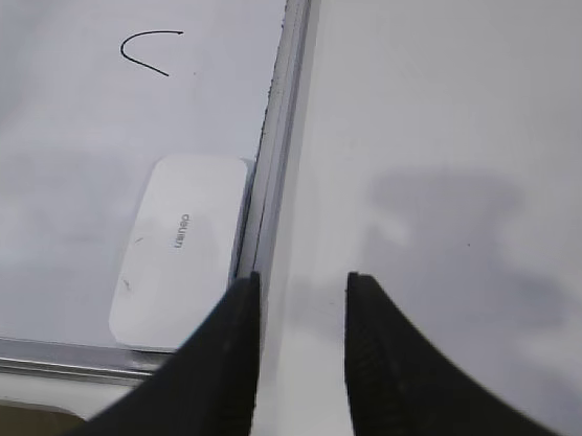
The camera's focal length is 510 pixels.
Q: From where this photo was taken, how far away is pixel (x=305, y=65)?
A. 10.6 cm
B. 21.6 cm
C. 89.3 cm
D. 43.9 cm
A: D
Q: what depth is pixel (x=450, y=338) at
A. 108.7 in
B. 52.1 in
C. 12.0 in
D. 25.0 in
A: C
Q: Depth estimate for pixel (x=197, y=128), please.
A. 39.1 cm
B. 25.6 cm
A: A
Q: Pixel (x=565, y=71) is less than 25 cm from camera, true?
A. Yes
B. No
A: B
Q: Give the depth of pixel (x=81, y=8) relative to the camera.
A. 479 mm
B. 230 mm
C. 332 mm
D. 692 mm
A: A
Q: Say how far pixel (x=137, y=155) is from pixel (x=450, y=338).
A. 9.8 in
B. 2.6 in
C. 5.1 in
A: A
